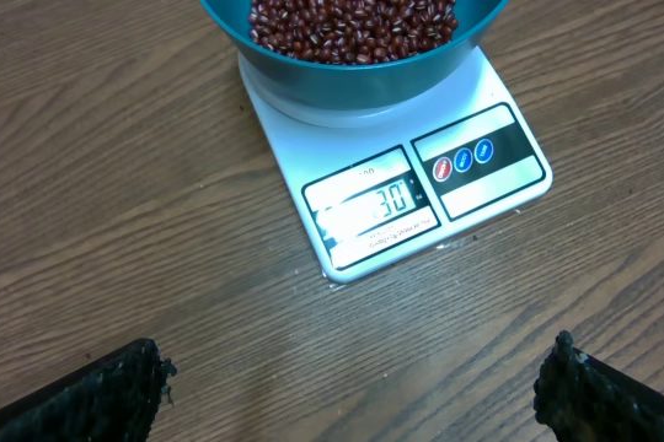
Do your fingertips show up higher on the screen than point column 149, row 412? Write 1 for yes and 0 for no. 1
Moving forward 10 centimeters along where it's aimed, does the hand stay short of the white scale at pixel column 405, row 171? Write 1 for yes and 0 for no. 1
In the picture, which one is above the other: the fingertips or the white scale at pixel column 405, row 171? the white scale at pixel column 405, row 171
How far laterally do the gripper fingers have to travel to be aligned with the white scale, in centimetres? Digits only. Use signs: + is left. -2.8
